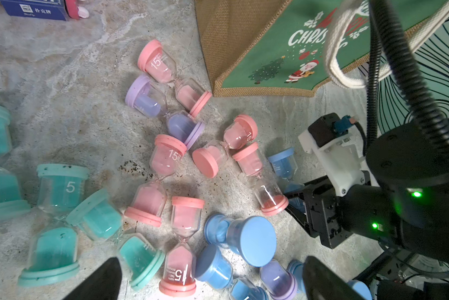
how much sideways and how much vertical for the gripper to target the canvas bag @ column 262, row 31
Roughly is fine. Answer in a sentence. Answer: Move 0.05m to the right and 0.11m up.
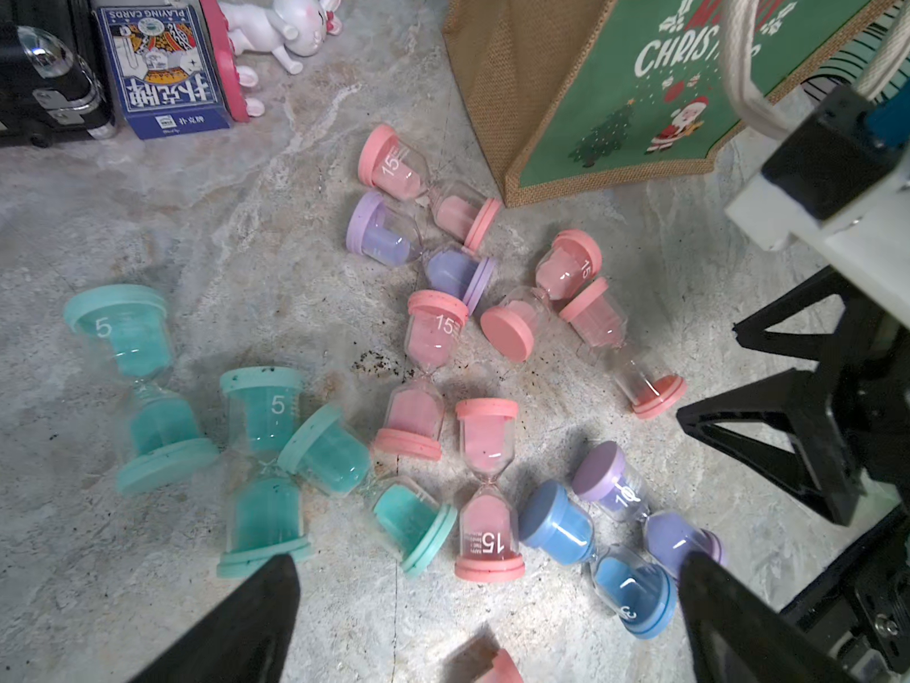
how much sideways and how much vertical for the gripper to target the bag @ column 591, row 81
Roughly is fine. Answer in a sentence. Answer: Move 0.07m to the right and 0.12m up.
